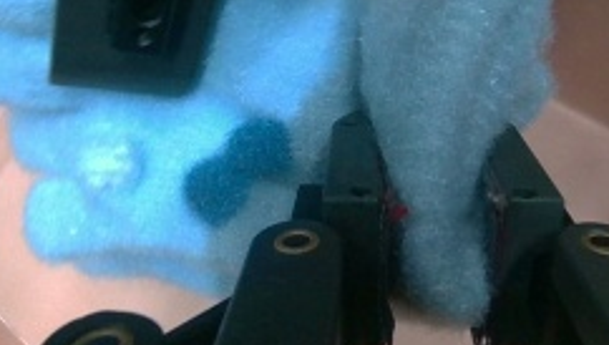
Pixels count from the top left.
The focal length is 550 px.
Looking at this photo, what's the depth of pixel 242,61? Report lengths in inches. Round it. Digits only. 4
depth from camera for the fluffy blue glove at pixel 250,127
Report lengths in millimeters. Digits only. 102
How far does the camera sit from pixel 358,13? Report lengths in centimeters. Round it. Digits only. 10
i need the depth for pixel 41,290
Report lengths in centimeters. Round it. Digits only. 22
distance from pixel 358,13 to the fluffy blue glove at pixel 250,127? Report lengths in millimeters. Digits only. 30
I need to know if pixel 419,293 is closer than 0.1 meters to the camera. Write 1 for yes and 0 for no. 1
